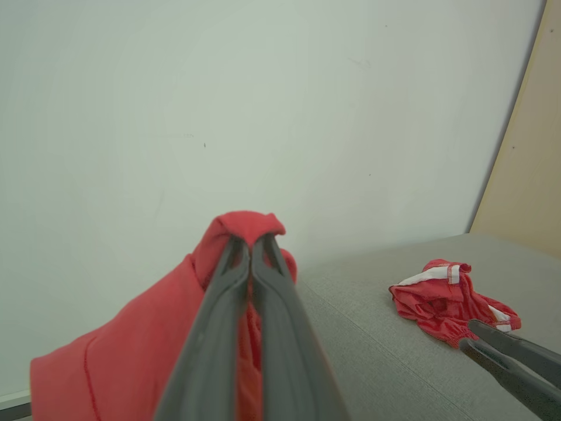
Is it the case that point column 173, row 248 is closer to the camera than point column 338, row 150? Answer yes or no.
Yes
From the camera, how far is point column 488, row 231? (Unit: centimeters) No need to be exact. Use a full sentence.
By my estimate, point column 488, row 231 is 125cm from the camera.
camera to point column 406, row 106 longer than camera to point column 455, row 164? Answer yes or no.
No
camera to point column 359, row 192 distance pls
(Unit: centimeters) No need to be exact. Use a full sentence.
From the viewpoint of this photo, point column 359, row 192 is 92cm away.
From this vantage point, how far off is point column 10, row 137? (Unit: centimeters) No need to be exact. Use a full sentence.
By my estimate, point column 10, row 137 is 39cm from the camera.
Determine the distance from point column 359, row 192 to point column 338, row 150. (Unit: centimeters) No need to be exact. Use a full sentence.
The 3D distance between point column 359, row 192 and point column 338, row 150 comes to 18cm.
